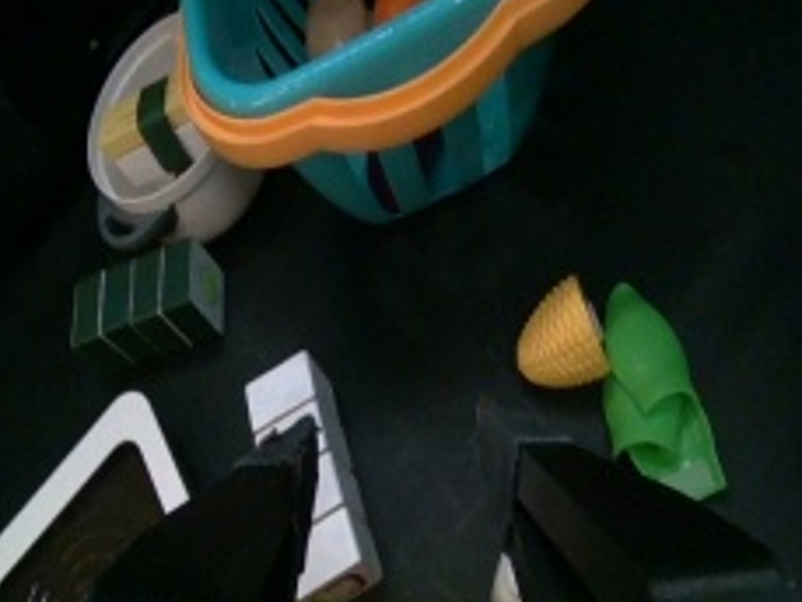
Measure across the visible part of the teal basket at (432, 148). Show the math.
Physical size ≈ 16.8 cm
Edges: (183, 71), (544, 71)
Apparent size = 544 - 183 = 361 px
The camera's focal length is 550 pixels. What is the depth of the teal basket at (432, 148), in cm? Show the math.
Distance = focal length · physical size / apparent size = 550 · 16.8 / 361 = 25.6 cm
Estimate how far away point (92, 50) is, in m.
0.452
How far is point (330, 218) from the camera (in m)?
0.353
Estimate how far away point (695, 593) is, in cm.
7.1
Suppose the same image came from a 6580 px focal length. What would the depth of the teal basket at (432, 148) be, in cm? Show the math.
Distance = focal length · physical size / apparent size = 6580 · 16.8 / 361 = 306.2 cm
